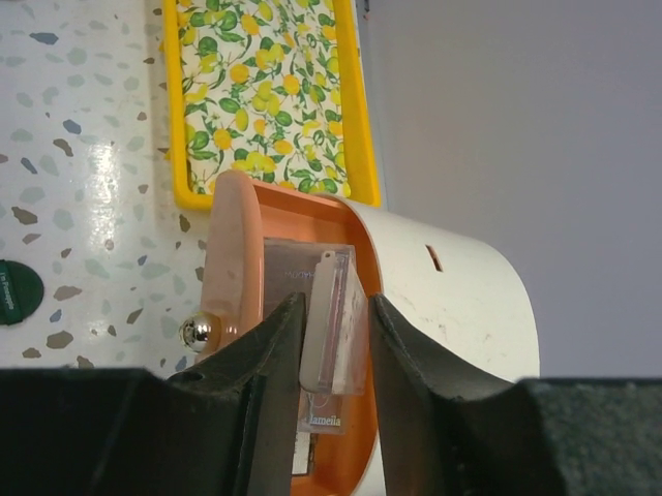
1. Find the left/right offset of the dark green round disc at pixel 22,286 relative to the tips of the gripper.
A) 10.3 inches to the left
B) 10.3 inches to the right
A
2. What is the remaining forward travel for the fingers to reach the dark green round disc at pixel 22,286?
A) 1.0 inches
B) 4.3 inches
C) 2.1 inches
B
